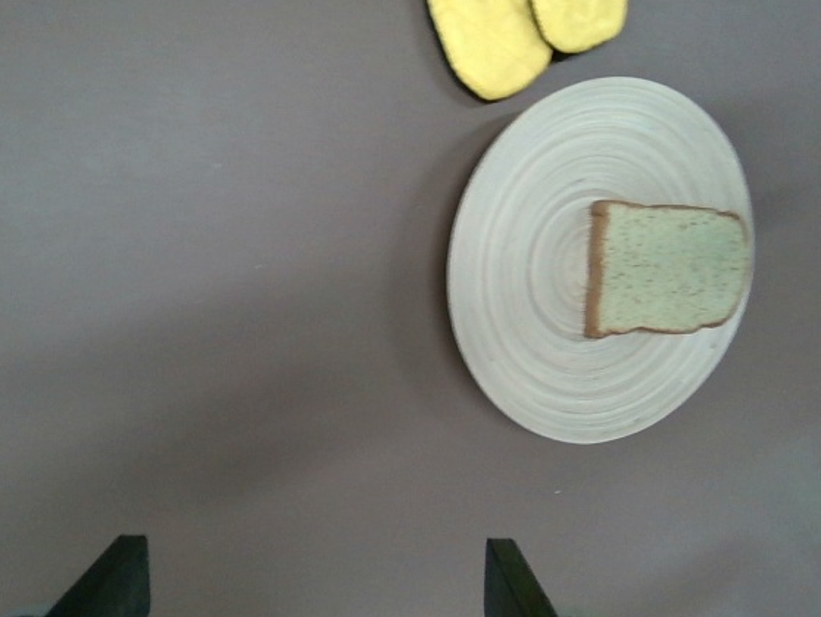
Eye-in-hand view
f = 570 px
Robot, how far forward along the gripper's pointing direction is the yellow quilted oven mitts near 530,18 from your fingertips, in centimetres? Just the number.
28.9

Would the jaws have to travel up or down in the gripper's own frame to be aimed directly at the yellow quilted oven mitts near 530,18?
up

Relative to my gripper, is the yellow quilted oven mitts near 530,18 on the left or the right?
right

